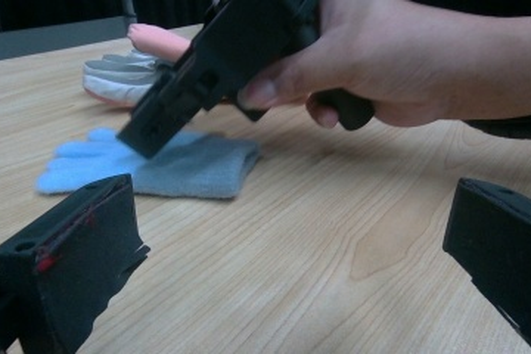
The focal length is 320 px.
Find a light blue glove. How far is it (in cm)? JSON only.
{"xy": [201, 165], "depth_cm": 20.0}
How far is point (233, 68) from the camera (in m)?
0.147
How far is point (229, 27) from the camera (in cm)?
13.9
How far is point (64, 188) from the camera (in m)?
0.191
